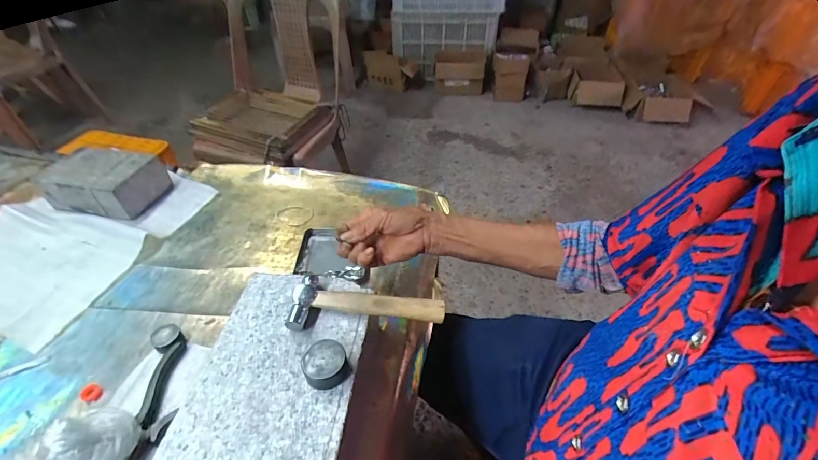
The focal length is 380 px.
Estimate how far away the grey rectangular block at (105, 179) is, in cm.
65.2
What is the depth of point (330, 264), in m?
0.541
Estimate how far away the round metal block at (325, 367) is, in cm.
33.7
